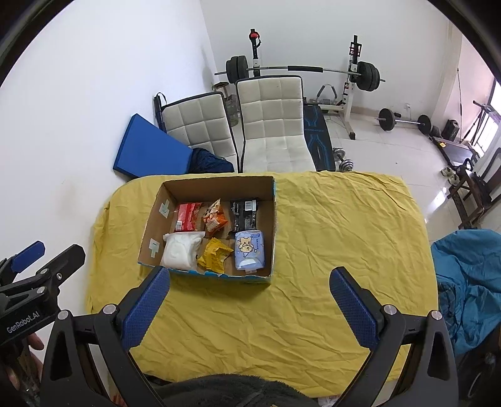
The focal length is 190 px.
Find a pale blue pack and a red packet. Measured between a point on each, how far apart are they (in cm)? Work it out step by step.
Pale blue pack: pixel (249, 248), depth ≈ 45.3 cm
Red packet: pixel (187, 215), depth ≈ 53.4 cm
Offset across the image ≈ 19.2 cm
Depth offset = 53.4 - 45.3 = 8.1 cm
Total distance = sqrt(offset across the image^2 + depth offset^2) = sqrt(19.2^2 + 8.1^2) = 20.8 cm
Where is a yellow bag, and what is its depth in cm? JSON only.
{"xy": [215, 254], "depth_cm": 45.5}
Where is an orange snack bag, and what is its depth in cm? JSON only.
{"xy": [215, 216], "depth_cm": 50.6}
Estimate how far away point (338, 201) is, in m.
0.54
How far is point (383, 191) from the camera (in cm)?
52.3
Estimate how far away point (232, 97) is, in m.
1.79
